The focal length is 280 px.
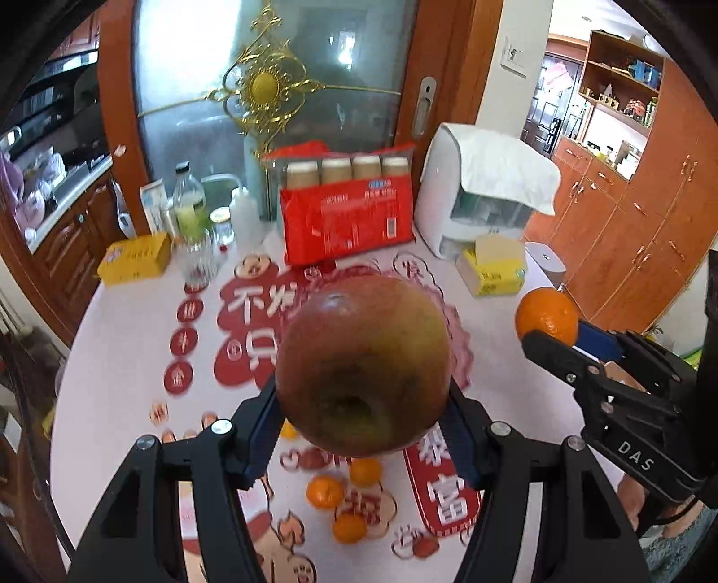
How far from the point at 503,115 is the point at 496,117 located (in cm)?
2.5

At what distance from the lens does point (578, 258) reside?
150.2 centimetres

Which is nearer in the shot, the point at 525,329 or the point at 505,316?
the point at 525,329

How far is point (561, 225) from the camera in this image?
1603 millimetres

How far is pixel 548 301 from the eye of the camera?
135 mm

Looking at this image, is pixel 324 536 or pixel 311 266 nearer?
pixel 324 536

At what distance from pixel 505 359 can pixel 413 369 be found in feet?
1.50

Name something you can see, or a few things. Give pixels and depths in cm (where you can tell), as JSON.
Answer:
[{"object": "tabletop", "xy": [121, 359]}, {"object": "big reddish-green apple", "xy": [364, 363], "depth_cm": 7.2}, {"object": "yellow carton", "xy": [135, 258], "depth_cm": 44.4}, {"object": "white appliance", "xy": [480, 193], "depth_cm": 43.0}, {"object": "yellow tissue box", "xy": [492, 269], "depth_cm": 51.9}]

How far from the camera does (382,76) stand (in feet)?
1.45

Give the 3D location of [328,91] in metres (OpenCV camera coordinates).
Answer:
(-0.061, -0.447, 0.452)

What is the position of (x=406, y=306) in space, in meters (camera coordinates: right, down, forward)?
(0.015, 0.001, 0.081)

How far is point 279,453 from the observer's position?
1.029 feet

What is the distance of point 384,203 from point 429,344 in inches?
19.55

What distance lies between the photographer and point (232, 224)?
509 mm

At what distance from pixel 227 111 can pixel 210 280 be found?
36.4 cm

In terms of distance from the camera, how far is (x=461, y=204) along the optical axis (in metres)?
0.48

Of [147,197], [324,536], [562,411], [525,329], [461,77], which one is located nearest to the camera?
[525,329]

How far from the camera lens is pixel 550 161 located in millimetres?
457
